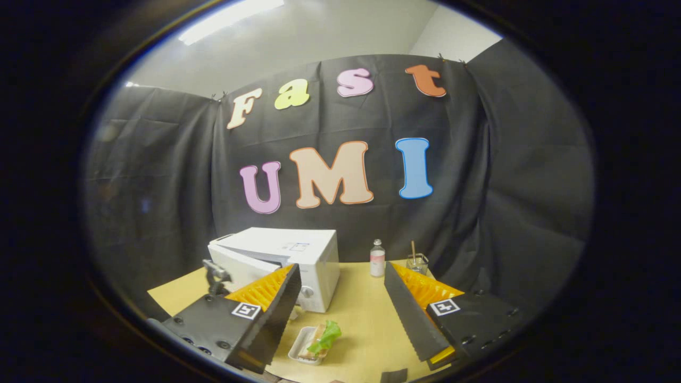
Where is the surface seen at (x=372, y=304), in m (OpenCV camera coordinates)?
(0.101, 0.412, 0.452)

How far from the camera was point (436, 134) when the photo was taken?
645 mm

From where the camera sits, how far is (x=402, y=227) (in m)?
0.72

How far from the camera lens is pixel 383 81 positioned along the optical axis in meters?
0.66

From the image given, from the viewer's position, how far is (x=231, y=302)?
0.204 ft

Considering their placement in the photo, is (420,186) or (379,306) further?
(420,186)

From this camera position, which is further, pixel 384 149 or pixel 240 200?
pixel 240 200

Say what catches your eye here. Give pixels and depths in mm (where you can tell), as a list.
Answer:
- ceiling lamp (229,18)
- table (362,319): 376 mm

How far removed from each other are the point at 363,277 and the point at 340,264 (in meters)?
0.17

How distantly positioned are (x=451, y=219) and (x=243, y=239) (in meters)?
0.91

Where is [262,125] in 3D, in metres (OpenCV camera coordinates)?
(-0.448, -0.445, 0.804)

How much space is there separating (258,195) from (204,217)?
1.690 feet

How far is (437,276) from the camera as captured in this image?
72.3cm

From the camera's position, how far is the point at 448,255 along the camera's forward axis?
0.70 meters

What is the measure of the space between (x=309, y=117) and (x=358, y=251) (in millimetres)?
783

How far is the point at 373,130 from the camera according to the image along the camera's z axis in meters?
0.70

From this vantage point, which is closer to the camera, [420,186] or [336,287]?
[336,287]

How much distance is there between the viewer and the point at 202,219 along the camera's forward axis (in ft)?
2.80
